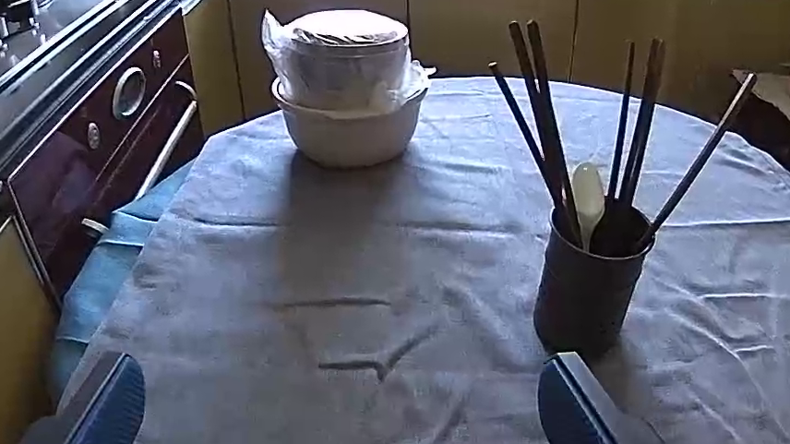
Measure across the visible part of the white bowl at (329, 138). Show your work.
Actual span: about 15.0 cm
Edges: (285, 124), (415, 127)
Apparent span = sqrt((415 - 285)^2 + (127 - 124)^2) = 130 px
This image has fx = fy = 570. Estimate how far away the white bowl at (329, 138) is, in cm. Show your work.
Distance = focal length * actual span / apparent span = 570 * 15.0 / 130 = 65.8 cm
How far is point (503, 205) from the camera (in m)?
0.585
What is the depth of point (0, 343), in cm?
40.9
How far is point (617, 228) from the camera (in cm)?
40.1
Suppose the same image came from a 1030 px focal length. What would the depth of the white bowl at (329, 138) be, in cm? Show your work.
Distance = focal length * actual span / apparent span = 1030 * 15.0 / 130 = 118.8 cm
